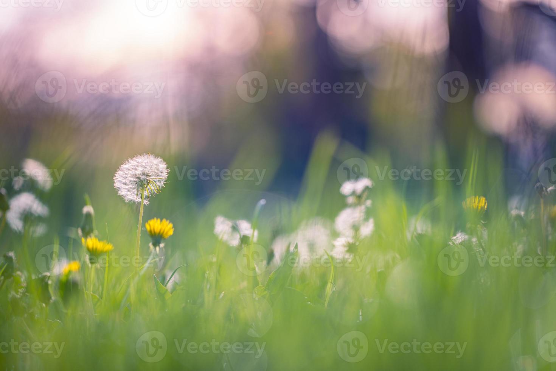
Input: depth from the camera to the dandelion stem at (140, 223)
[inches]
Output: Roughly 15.0 inches from the viewpoint.
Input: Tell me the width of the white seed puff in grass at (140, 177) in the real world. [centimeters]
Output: 4.5 centimeters wide.
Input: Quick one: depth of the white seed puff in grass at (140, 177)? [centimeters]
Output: Roughly 41.2 centimeters from the viewpoint.
